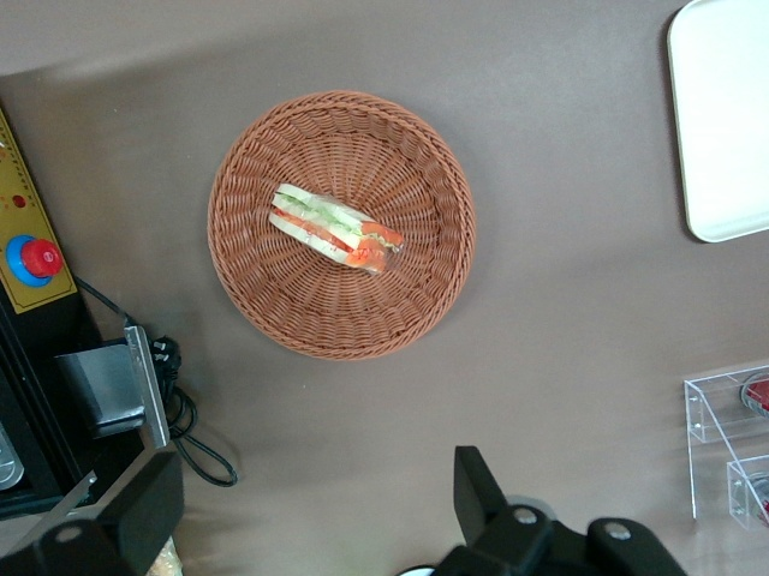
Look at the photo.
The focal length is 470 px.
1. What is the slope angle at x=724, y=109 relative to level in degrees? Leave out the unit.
1
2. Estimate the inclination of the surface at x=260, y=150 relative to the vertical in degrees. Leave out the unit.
28
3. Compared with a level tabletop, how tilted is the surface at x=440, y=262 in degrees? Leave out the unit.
54
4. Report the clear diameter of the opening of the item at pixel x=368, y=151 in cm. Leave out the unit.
27
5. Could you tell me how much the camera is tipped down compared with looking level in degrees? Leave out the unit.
76
